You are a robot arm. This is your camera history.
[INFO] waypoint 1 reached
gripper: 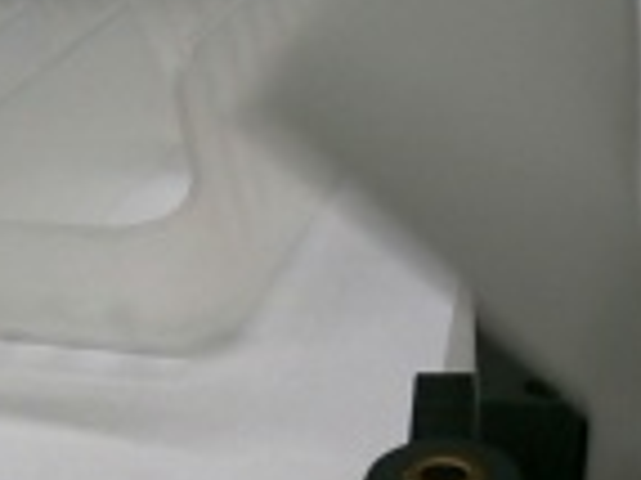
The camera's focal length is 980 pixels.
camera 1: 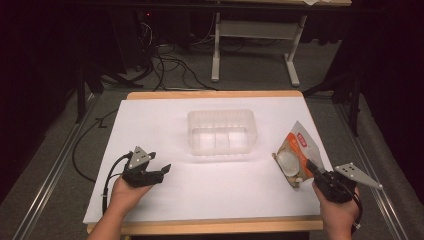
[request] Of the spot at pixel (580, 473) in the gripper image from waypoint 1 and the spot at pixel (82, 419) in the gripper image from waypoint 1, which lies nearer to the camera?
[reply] the spot at pixel (580, 473) in the gripper image from waypoint 1
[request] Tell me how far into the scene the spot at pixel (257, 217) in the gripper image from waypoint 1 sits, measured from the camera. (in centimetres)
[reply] roughly 30.4 cm
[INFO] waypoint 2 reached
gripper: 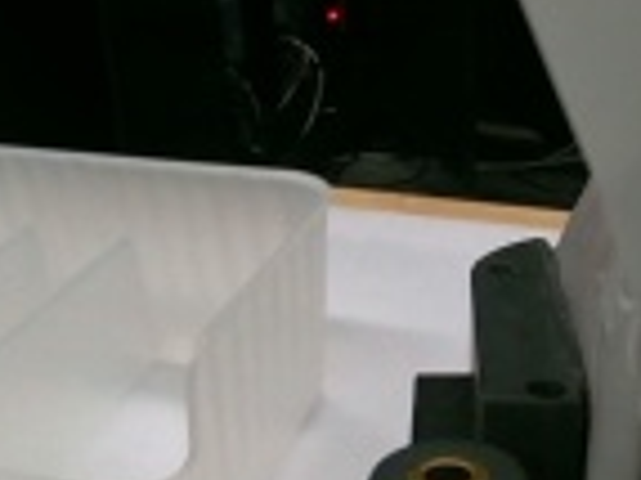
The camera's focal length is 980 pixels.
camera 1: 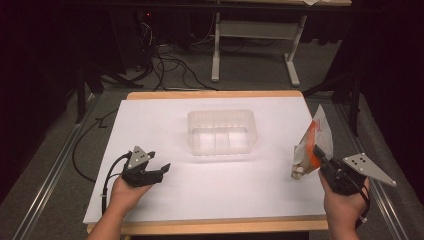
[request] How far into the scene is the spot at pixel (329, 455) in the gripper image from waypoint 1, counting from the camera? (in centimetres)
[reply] roughly 25.7 cm
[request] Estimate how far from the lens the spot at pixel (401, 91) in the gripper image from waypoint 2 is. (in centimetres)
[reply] roughly 197.3 cm
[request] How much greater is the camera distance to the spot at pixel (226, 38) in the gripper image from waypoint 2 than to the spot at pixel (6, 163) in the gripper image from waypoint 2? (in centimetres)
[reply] roughly 140.1 cm
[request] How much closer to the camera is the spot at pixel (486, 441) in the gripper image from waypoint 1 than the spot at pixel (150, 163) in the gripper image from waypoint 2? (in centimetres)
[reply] 32.6 cm
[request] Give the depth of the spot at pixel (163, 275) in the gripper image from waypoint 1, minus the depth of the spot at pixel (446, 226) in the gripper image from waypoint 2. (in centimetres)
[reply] -25.2 cm
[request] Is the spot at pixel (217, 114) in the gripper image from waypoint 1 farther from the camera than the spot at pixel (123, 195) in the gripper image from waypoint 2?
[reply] no
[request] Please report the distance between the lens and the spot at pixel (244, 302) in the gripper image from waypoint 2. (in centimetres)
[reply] roughly 30.7 cm
